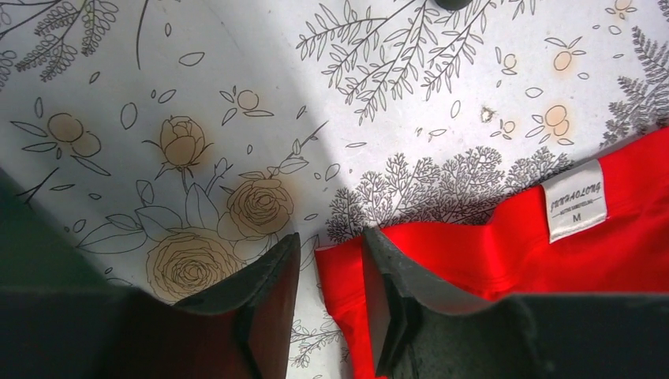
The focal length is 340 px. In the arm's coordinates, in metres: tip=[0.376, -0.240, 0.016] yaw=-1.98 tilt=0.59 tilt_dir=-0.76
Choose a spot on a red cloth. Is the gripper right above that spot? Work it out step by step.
Red cloth: pixel (495, 258)
Where the gripper would land: (328, 231)
Error right in the image ≈ 0.079 m
Error up in the image ≈ -0.016 m
Image right, in the arm's axes = (cos(yaw), sin(yaw)) = (cos(-1.98), sin(-1.98)) = (-0.398, -0.917)
Image up, in the arm's axes = (-sin(yaw), cos(yaw)) = (0.917, -0.398)
Move = error right × image right + error up × image up = 0.079 × (-0.398, -0.917) + (-0.016) × (0.917, -0.398) = (-0.046, -0.066) m
New position = tip + move = (0.376, -0.240) + (-0.046, -0.066) = (0.330, -0.306) m
Distance to move = √((-0.046)² + (-0.066)²) = 0.080 m
Lined up (within 0.02 m)? 0.080 ≥ 0.02, so no
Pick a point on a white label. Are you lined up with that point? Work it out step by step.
White label: pixel (574, 189)
Where the gripper would land: (328, 231)
Error right in the image ≈ 0.123 m
Error up in the image ≈ 0.014 m
Image right, in the arm's axes = (cos(yaw), sin(yaw)) = (cos(-1.98), sin(-1.98)) = (-0.398, -0.917)
Image up, in the arm's axes = (-sin(yaw), cos(yaw)) = (0.917, -0.398)
Move = error right × image right + error up × image up = 0.123 × (-0.398, -0.917) + 0.014 × (0.917, -0.398) = (-0.036, -0.118) m
New position = tip + move = (0.376, -0.240) + (-0.036, -0.118) = (0.340, -0.358) m
Distance to move = √((-0.036)² + (-0.118)²) = 0.123 m
Lined up (within 0.02 m)? 0.123 ≥ 0.02, so no
